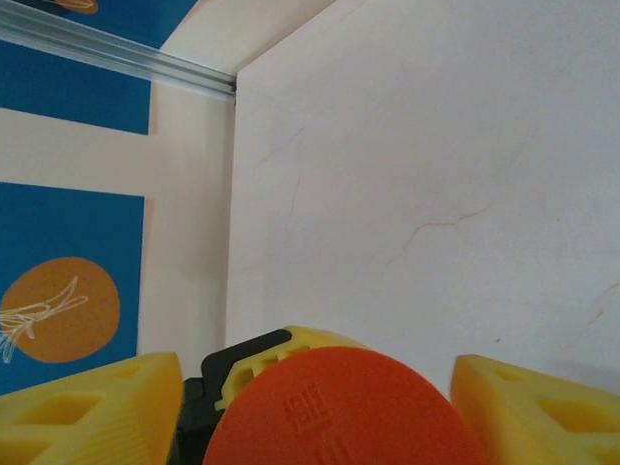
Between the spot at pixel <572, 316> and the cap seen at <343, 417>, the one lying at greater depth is the spot at pixel <572, 316>.
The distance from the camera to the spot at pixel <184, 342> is 28 inches.
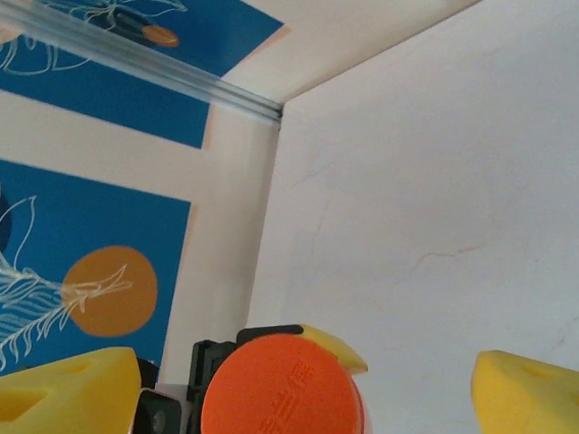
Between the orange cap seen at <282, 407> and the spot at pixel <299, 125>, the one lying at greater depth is the spot at pixel <299, 125>.
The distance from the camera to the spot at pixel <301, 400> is 5 inches.
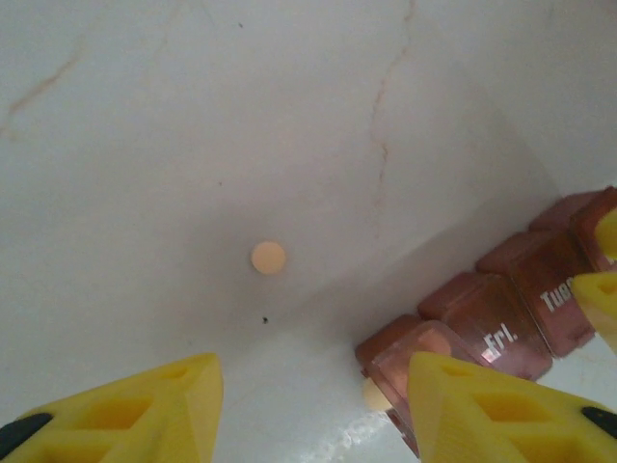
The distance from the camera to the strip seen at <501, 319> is 5 inches.
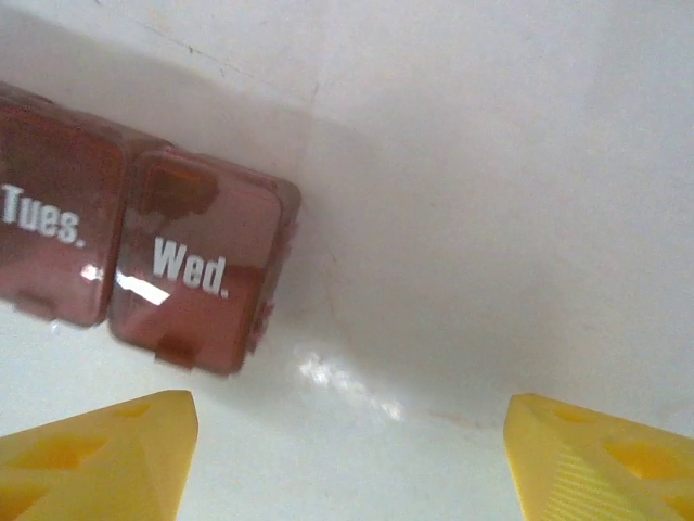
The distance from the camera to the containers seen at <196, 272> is 3 inches.
